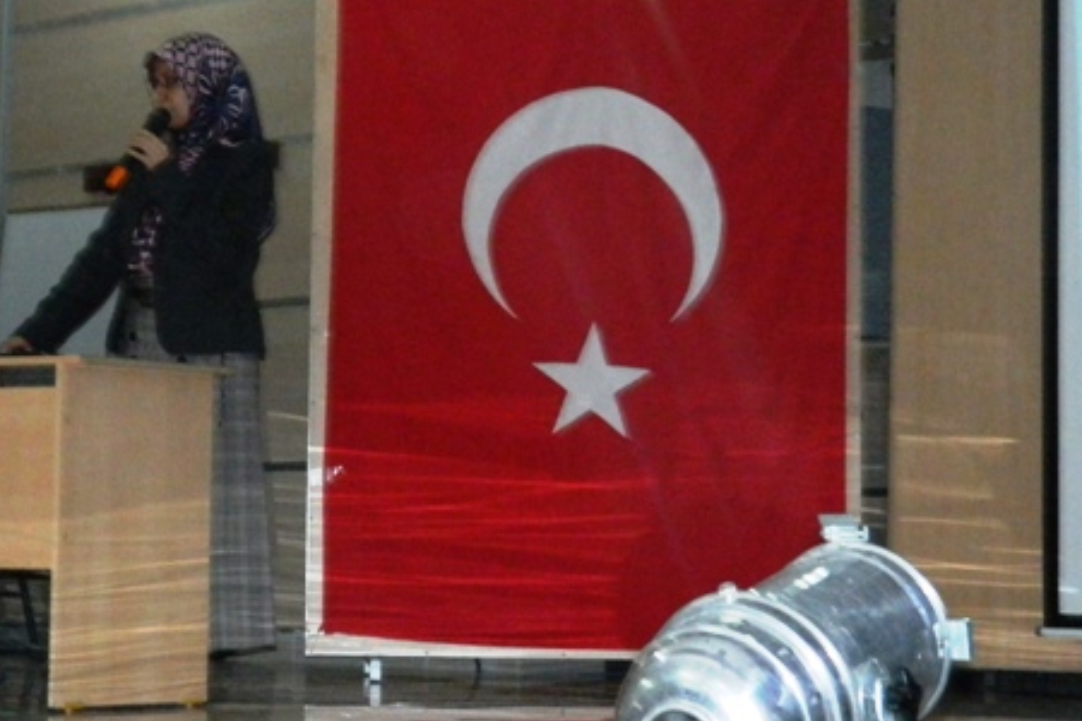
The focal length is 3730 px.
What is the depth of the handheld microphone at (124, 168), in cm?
903.0
